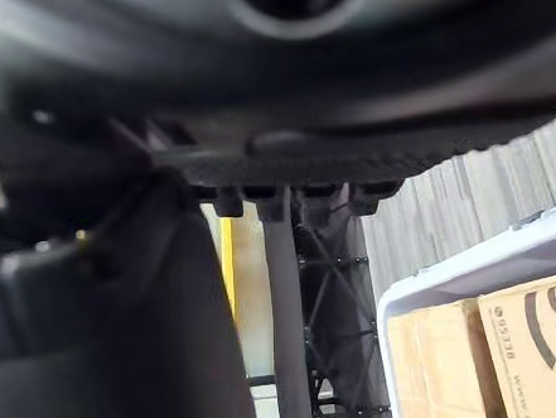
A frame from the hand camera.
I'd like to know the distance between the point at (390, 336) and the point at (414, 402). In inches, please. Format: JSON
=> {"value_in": 2.8}
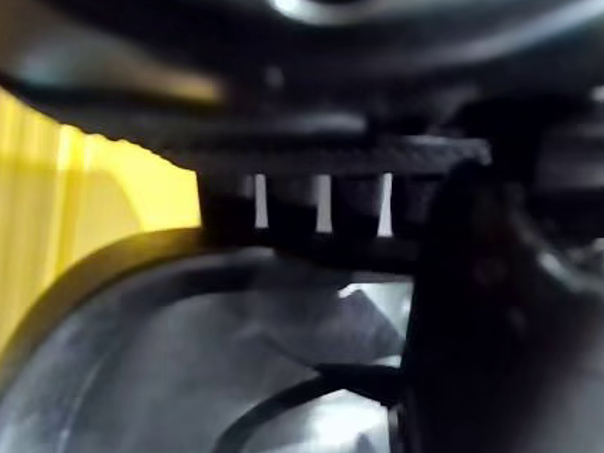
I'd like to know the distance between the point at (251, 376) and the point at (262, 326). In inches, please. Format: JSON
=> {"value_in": 0.5}
